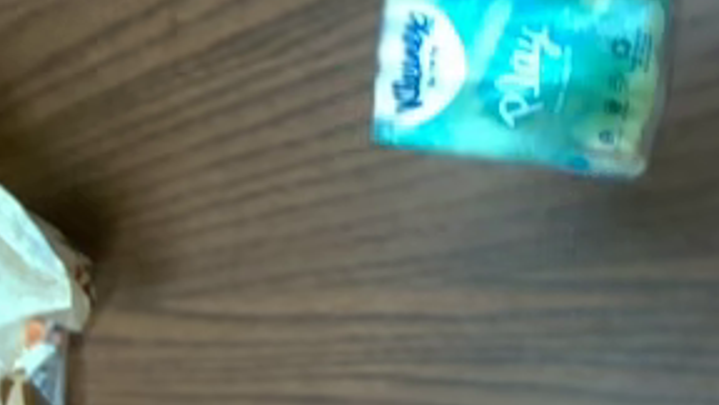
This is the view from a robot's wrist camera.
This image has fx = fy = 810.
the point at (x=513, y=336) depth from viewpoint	10.2in.
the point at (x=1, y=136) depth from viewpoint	12.7in.
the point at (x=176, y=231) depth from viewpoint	11.8in.
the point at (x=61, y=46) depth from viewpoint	11.9in.
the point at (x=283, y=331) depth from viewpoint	11.5in.
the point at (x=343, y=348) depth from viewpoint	11.2in.
